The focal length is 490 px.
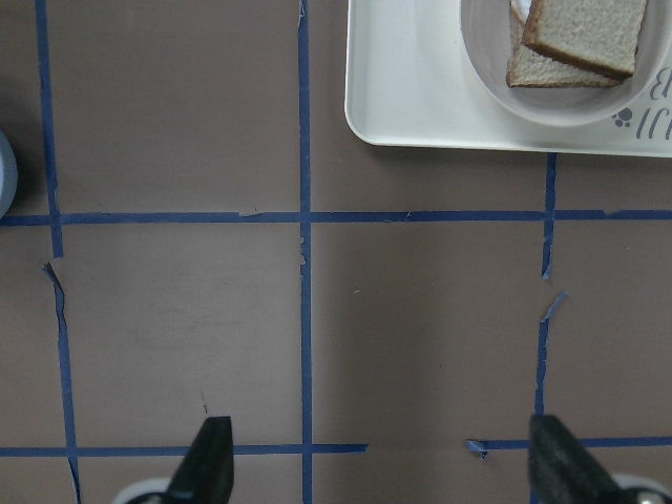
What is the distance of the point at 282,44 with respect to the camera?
455 mm

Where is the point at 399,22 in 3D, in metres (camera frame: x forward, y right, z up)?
(0.454, 0.057, 0.216)

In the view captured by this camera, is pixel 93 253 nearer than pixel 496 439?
Yes

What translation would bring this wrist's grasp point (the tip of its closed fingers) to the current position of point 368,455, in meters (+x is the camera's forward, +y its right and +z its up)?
(0.343, 0.018, -0.151)

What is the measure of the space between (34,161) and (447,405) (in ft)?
1.54

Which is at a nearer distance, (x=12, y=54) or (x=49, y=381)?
(x=12, y=54)

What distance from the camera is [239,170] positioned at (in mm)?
467

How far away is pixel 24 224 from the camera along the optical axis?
1.531 ft

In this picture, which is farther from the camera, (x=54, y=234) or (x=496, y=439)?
(x=496, y=439)

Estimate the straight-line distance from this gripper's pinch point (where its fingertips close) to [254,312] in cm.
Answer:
33.7

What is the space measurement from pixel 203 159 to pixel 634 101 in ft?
1.38

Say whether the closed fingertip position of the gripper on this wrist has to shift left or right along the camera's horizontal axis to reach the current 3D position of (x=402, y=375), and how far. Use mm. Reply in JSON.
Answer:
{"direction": "right", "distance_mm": 52}

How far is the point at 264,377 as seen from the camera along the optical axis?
0.49 metres

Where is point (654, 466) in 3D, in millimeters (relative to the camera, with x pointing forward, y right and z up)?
(512, 334, -225)

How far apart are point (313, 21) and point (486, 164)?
21.2cm

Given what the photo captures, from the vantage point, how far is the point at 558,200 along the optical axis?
0.47m

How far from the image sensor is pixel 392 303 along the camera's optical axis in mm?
485

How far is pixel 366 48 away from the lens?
1.493 ft

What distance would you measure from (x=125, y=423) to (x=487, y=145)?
0.45m

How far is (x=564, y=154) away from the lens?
0.47 m

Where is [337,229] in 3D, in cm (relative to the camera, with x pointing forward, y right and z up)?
(47.6, -0.1, 2.4)

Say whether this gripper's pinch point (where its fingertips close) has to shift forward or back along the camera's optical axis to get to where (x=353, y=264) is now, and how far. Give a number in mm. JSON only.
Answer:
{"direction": "forward", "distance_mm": 320}

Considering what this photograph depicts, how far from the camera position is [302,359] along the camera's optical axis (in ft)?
1.61

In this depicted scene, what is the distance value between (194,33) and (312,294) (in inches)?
10.62

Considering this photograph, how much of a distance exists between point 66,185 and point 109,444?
263 millimetres
